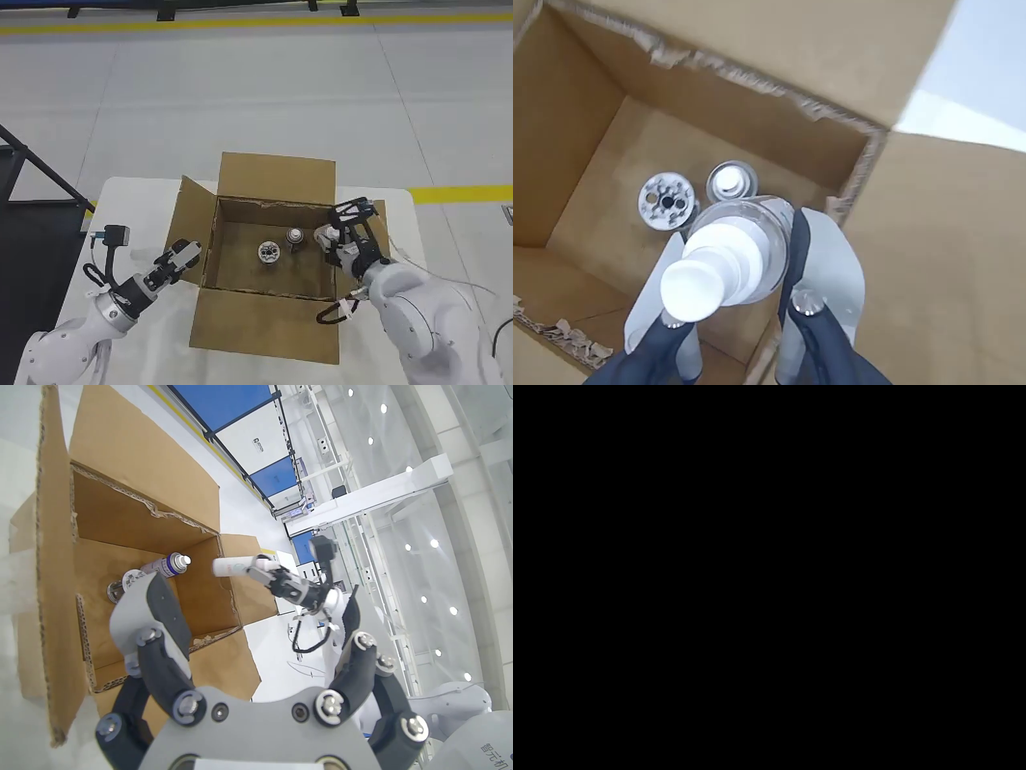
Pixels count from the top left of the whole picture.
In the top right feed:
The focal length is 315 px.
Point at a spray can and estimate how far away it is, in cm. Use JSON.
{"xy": [732, 179], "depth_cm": 25.9}
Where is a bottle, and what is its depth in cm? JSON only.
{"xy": [741, 248], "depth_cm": 9.6}
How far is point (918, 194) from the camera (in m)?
0.187
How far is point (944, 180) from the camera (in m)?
0.184
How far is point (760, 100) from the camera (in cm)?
23.5
